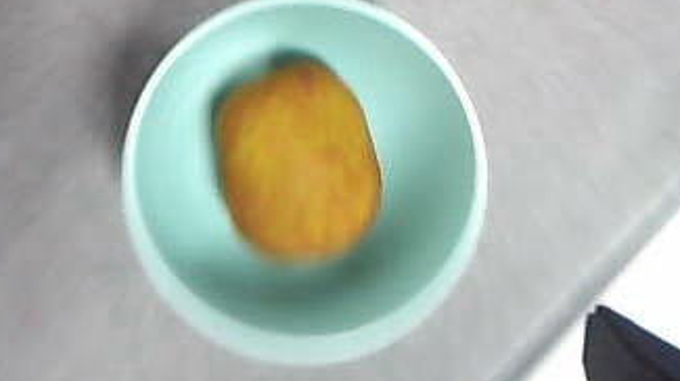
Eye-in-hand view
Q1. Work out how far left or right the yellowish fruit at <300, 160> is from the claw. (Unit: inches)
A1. Maybe 0.5 in to the right.

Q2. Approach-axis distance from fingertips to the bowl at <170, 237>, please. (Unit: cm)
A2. Around 18.6 cm forward.

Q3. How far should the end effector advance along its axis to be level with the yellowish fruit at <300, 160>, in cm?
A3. 19.2 cm from the fingertips.

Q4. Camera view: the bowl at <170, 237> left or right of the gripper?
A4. My answer: left.

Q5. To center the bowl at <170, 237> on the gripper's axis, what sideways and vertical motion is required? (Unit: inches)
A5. The gripper should go 1.2 in to the left and 3.3 in down.

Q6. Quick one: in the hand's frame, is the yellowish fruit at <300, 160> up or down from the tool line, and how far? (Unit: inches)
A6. Go 2.3 in down.

